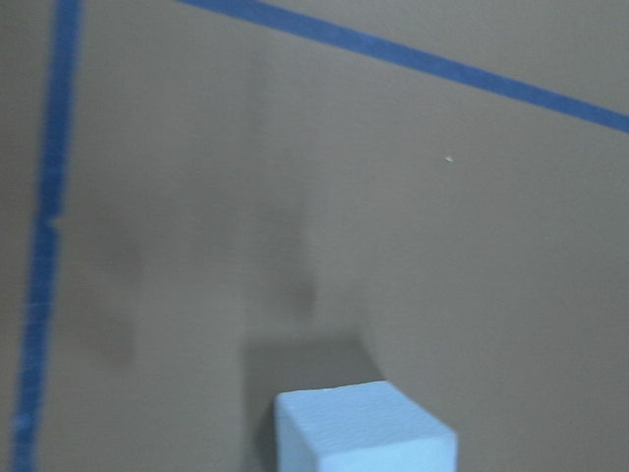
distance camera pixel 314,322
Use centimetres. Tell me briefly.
From the lens, pixel 314,322 is about 22.2 cm away.
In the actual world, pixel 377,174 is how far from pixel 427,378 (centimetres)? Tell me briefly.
The distance of pixel 377,174 from pixel 427,378 is about 11.2 cm.
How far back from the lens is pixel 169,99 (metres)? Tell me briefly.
The distance between the lens and pixel 169,99 is 0.194 m.
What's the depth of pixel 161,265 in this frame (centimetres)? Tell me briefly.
Measured from the camera, pixel 161,265 is 19.8 cm away.
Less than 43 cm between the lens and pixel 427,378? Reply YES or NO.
YES
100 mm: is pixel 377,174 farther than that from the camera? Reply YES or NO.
YES
